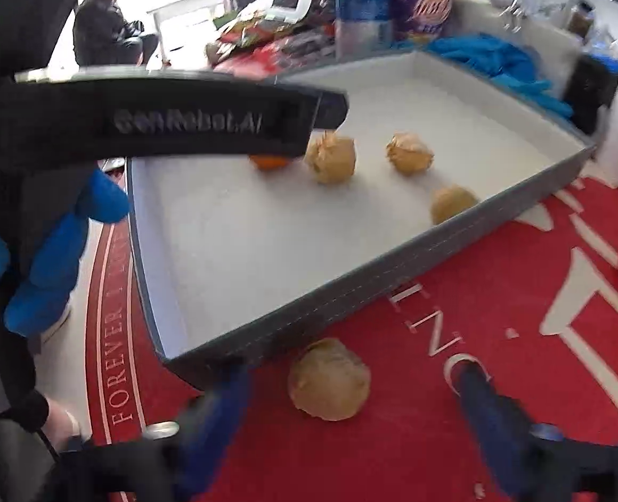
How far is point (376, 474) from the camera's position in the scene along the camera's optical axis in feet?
0.313

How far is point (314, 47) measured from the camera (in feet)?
1.158

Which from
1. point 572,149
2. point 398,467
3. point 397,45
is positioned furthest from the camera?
point 397,45

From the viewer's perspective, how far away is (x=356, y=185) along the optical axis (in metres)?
0.191

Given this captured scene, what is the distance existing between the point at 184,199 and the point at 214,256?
59 millimetres

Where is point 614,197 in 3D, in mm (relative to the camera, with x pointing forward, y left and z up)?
(172, -235, 50)

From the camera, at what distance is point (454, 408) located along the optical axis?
10.7 cm

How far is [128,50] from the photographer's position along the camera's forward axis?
133.3 cm

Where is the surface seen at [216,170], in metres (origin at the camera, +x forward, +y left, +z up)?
(0.217, 0.065, 0.056)

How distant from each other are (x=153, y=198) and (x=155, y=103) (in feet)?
0.537

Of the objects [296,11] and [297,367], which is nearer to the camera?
[297,367]

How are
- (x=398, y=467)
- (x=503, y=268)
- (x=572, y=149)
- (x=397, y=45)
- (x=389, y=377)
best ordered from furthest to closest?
(x=397, y=45) → (x=572, y=149) → (x=503, y=268) → (x=389, y=377) → (x=398, y=467)

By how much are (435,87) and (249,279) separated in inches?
10.54

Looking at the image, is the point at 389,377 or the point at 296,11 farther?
the point at 296,11

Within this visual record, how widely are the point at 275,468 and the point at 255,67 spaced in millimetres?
422

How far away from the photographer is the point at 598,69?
0.565 ft

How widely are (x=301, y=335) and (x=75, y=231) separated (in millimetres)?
95

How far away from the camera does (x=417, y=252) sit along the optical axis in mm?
125

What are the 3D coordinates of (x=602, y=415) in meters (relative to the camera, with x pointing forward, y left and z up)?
(0.086, -0.127, -0.071)

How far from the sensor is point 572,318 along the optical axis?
120 millimetres

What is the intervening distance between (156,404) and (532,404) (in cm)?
15.9

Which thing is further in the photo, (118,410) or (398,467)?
(118,410)

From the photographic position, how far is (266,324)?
0.107 m
